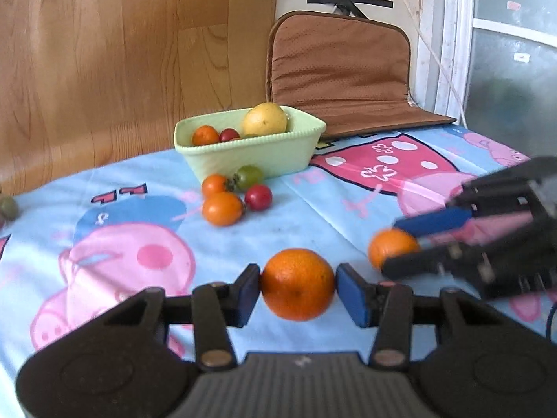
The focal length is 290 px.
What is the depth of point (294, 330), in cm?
16.6
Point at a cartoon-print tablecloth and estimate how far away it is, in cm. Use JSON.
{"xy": [99, 255], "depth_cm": 21.1}
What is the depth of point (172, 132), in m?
0.471
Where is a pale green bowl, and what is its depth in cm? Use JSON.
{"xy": [252, 158], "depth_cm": 30.0}
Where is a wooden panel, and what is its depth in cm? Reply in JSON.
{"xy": [119, 30], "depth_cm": 33.4}
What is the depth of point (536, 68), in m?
0.411
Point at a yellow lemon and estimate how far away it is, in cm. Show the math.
Position in the image: (265, 118)
Edges: (241, 122), (287, 116)
Size in the image = sqrt((287 - 241)**2 + (122 - 116)**2) = 46 px
Actual size ~ 6.5 cm
Distance from the camera = focal length * actual size / size in the image = 290 * 6.5 / 46 = 41.0 cm
